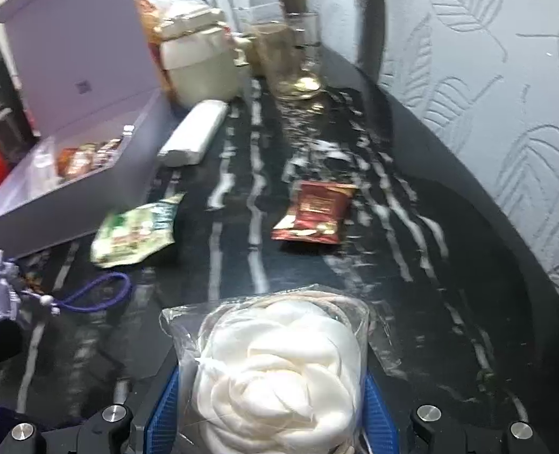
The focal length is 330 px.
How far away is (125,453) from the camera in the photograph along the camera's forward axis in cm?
5.9

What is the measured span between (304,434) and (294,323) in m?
0.037

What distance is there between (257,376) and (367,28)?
0.577m

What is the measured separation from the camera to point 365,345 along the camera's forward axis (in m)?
0.100

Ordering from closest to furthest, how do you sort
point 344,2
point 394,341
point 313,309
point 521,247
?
point 313,309 → point 394,341 → point 521,247 → point 344,2

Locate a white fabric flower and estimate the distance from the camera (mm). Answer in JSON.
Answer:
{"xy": [279, 377], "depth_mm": 89}

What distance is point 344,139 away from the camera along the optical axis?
30.8 centimetres

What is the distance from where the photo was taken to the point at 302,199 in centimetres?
23.2

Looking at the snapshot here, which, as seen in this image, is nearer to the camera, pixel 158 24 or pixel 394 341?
pixel 394 341

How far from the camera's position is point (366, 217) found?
224 mm

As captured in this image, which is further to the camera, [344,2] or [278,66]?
[344,2]

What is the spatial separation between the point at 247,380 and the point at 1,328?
0.384 feet

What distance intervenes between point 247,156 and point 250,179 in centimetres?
4.2

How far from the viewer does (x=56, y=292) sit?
22.9 centimetres

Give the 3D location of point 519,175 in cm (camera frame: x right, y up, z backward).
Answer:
(20.6, 5.0, -22.9)

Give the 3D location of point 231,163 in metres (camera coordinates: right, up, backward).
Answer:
(-0.046, 0.062, -0.313)

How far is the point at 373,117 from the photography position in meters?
0.336

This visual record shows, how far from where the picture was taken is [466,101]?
11.70 inches
